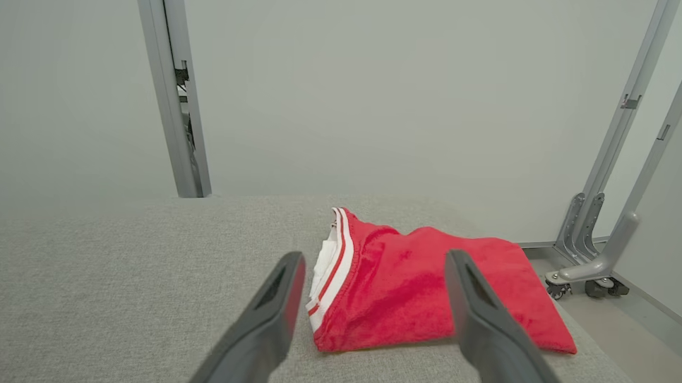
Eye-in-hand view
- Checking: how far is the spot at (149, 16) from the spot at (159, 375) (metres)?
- 0.479 metres
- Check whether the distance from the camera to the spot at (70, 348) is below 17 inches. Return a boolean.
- true
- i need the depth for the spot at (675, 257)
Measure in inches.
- 25.1 inches
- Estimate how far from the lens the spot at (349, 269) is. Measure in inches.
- 9.9 inches
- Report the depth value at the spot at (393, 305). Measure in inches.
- 9.6 inches
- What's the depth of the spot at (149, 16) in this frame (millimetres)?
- 498 millimetres
